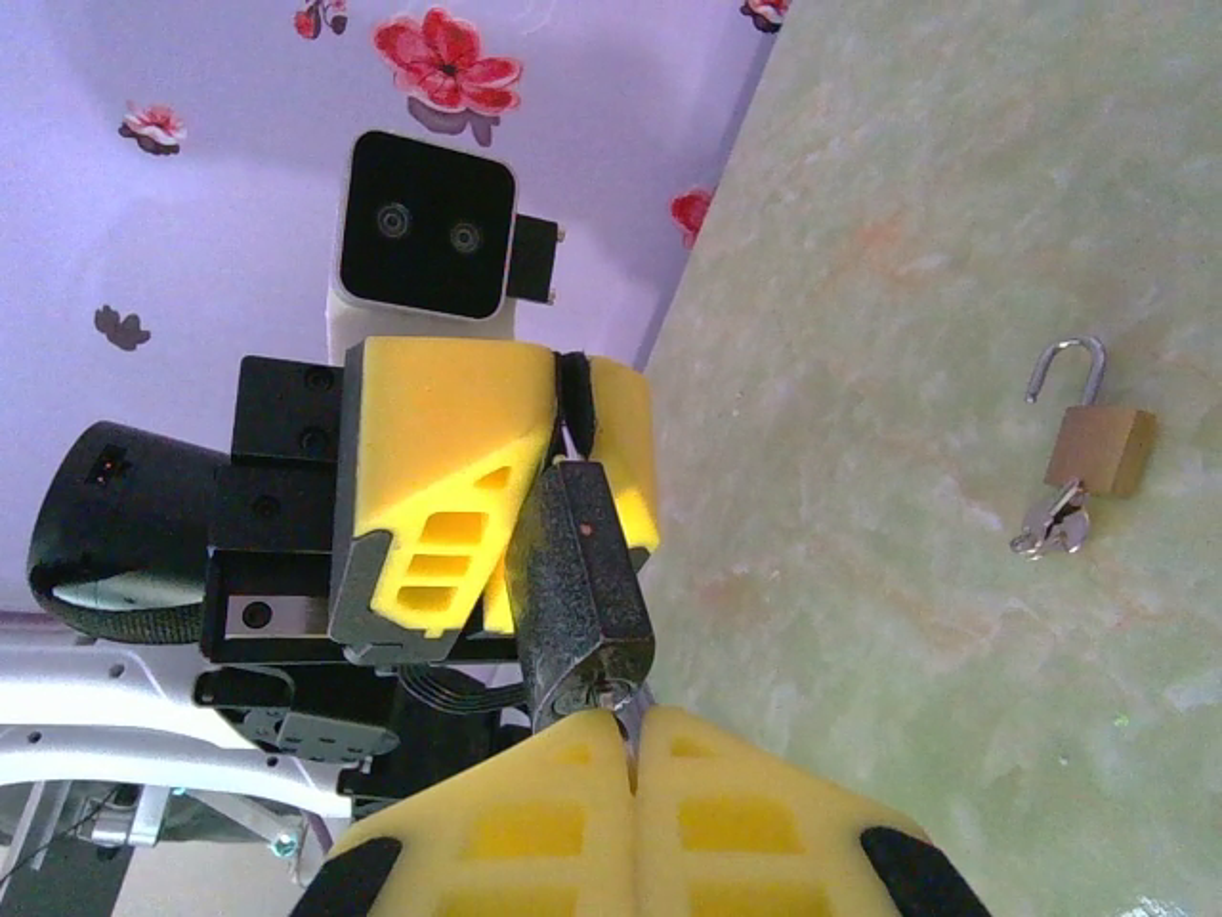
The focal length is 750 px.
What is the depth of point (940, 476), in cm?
27.4
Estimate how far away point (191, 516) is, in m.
0.217
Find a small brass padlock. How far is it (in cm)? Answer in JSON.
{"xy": [1104, 444], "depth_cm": 20.6}
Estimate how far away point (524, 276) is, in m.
0.202
